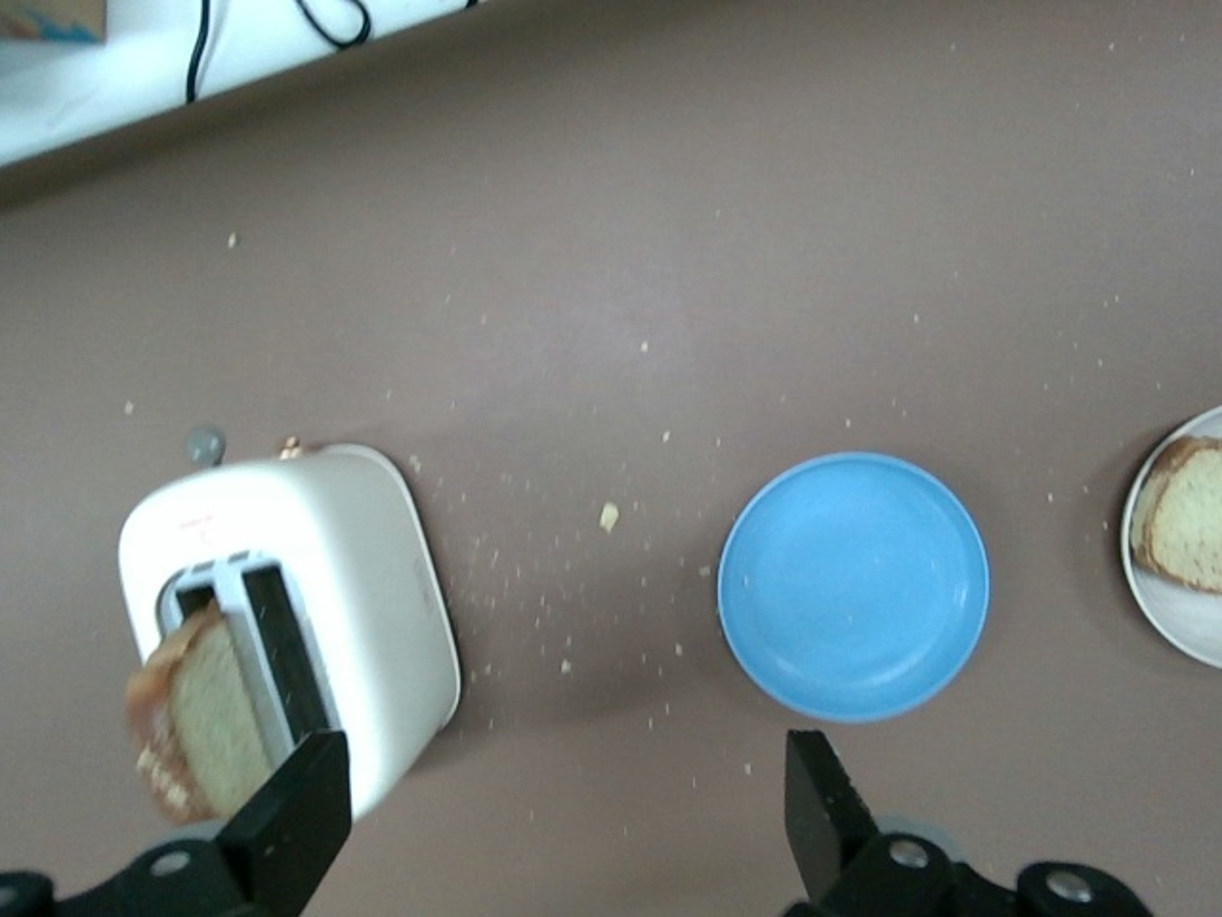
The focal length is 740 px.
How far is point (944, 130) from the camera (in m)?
0.547
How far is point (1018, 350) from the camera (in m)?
0.554
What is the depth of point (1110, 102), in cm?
54.1
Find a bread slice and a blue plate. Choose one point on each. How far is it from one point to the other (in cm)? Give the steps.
Bread slice: pixel (1177, 514), depth ≈ 52.0 cm
Blue plate: pixel (854, 564), depth ≈ 56.3 cm
Offset in the image plane ≈ 22.0 cm
Depth offset = 56.3 − 52.0 = 4.3 cm
Straight-line distance = √(offset in the image plane² + depth offset²) = √(22.0² + 4.3²) = 22.4 cm
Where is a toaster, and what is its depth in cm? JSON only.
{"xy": [302, 543], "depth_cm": 42.3}
